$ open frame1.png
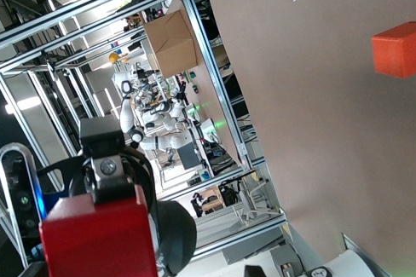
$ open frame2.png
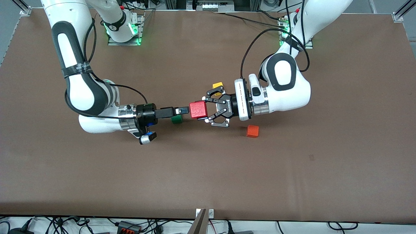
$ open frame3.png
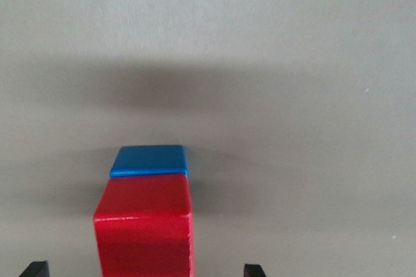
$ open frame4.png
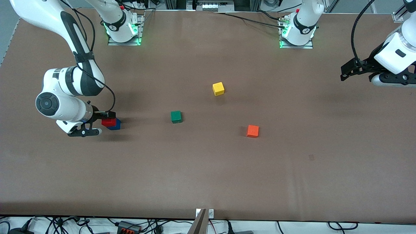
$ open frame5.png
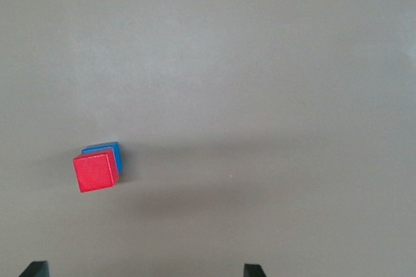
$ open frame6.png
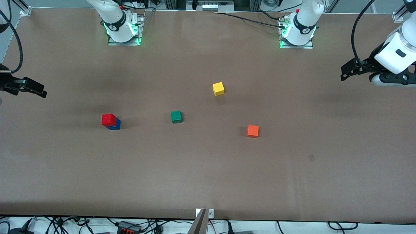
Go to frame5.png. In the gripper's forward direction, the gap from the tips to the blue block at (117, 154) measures 361 millimeters.
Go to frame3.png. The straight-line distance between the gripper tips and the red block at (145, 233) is 19 millimeters.
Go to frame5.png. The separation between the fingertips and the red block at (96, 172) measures 306 millimeters.
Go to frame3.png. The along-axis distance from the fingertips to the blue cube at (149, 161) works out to 61 millimeters.
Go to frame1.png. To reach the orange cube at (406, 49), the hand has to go right.
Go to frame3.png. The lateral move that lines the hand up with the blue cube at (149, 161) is 3 millimeters to the left.
